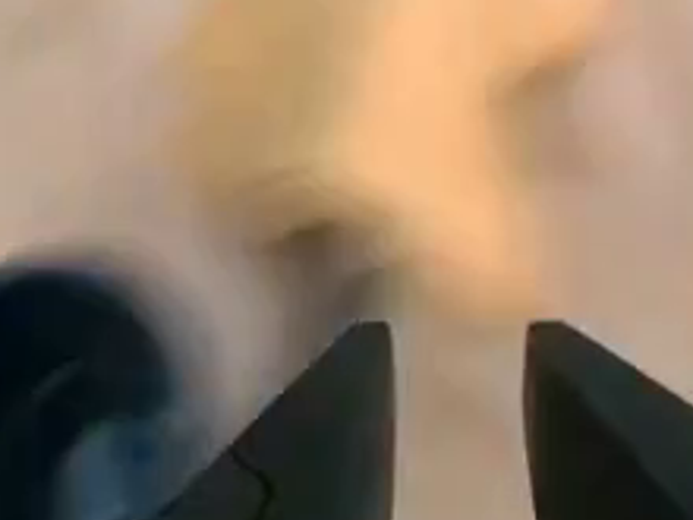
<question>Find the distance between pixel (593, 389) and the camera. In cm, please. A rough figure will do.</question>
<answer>approx. 9 centimetres</answer>
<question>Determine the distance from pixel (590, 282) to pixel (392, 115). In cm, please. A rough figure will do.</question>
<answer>approx. 16 centimetres</answer>
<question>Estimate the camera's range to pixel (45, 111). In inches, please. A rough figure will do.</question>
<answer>approx. 19 inches</answer>
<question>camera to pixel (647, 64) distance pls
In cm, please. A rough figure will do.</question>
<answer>approx. 47 centimetres</answer>
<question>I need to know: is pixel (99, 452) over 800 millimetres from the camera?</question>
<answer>no</answer>
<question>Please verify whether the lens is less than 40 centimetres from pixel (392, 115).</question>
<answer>yes</answer>
